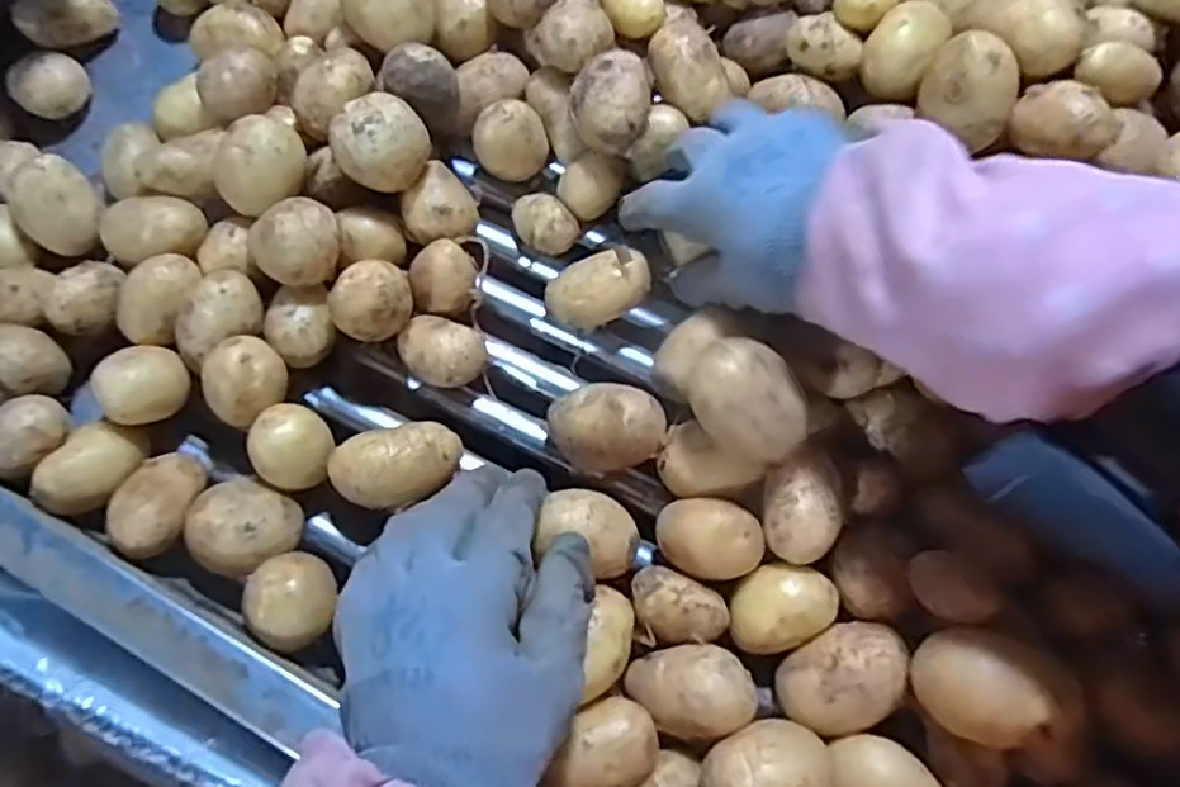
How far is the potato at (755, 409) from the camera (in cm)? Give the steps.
Edge pixels: (749, 339), (749, 461)
Real size: about 5.5 cm
Apparent size = 461 - 339 = 122 px
Focal length: about 790 px
Distance = focal length * real size / apparent size = 790 * 5.5 / 122 = 35.6 cm
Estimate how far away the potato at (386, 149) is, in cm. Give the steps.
Edge pixels: (328, 143), (432, 143)
Real size: about 5.4 cm
Apparent size = 432 - 328 = 104 px
Distance = focal length * real size / apparent size = 790 * 5.4 / 104 = 41.0 cm
